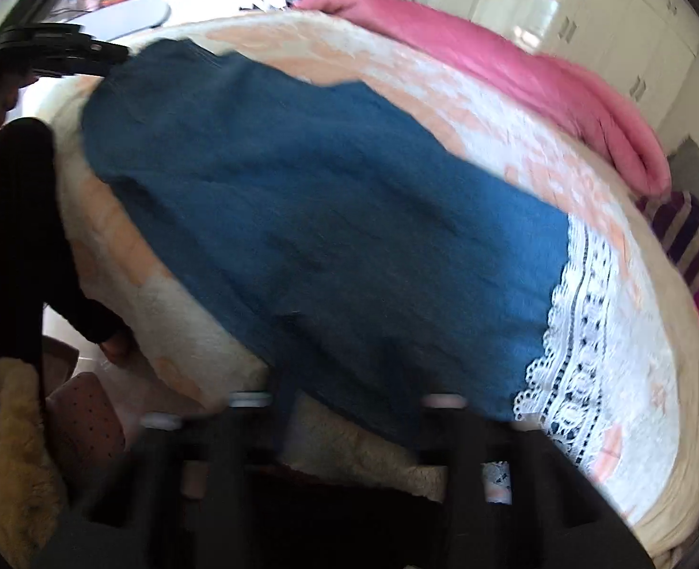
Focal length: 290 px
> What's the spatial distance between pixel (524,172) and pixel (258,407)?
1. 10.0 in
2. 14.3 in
2
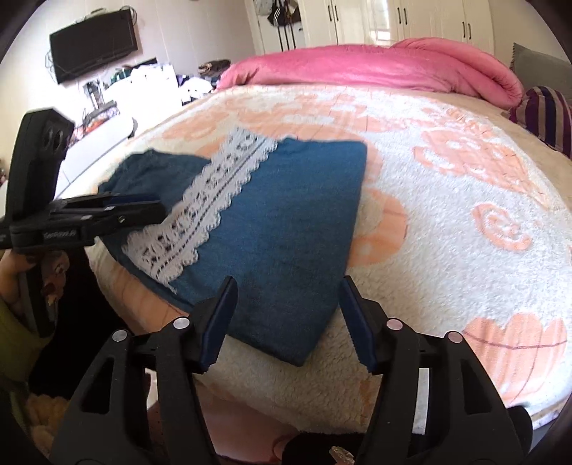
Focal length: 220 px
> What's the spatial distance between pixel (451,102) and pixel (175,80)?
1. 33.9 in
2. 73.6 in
2
